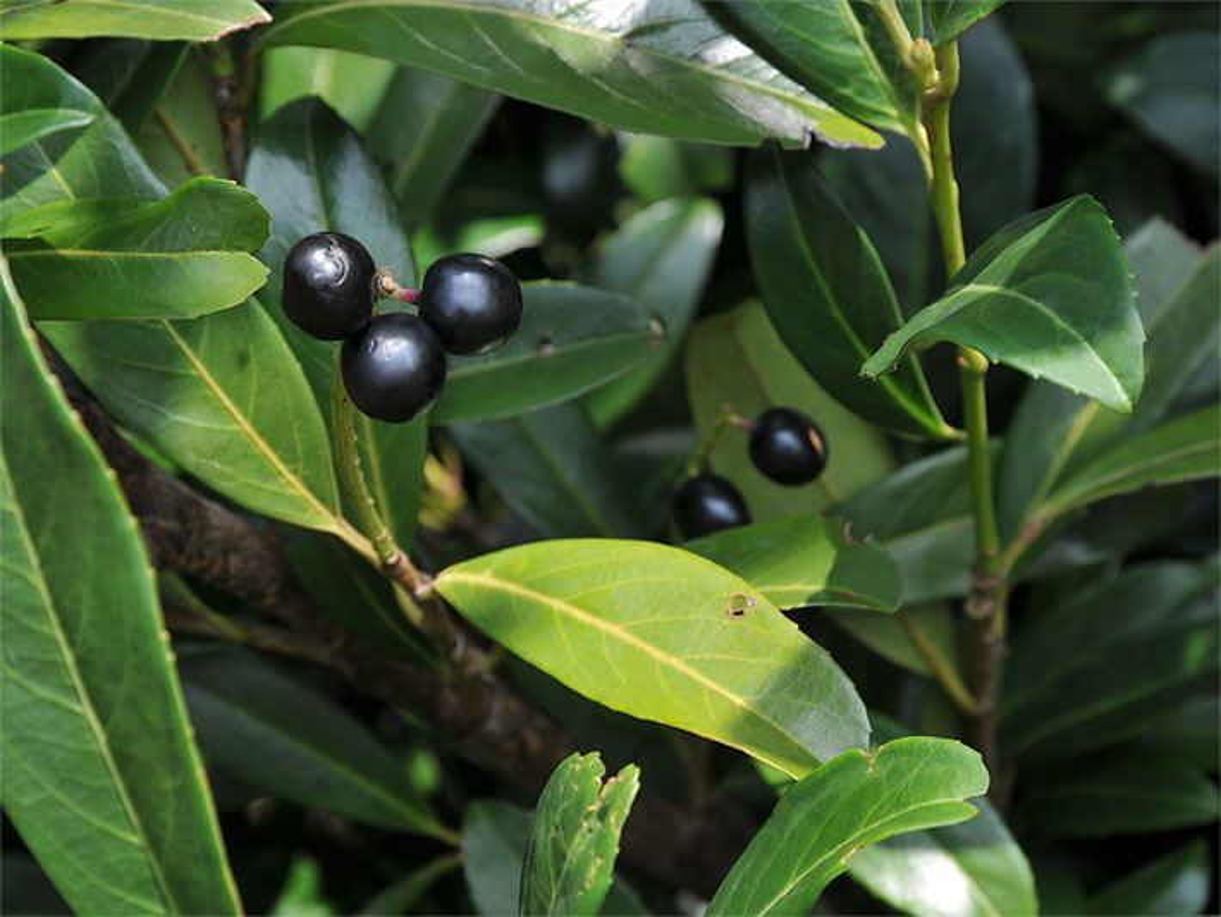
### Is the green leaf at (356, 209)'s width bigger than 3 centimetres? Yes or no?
No.

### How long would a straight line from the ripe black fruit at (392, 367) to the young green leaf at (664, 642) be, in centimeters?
4 centimetres.

